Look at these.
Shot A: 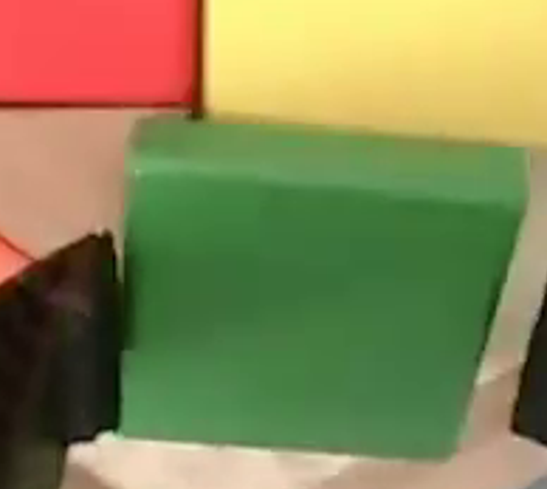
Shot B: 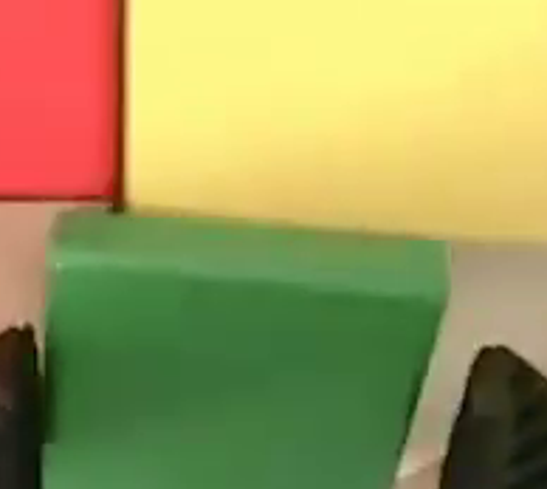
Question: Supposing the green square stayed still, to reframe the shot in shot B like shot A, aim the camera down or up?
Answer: down

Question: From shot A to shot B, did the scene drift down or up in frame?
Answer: down

